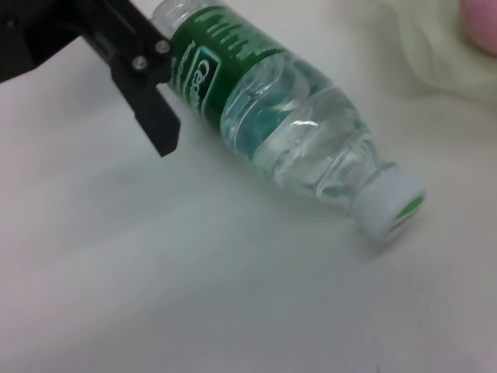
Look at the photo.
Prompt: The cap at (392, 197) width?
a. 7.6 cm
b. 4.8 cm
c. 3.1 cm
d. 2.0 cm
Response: c

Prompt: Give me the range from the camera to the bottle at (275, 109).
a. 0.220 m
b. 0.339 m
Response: a

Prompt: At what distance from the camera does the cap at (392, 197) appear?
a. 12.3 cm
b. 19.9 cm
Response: b

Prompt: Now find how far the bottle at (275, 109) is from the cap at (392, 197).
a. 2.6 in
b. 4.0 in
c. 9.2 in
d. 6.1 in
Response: a

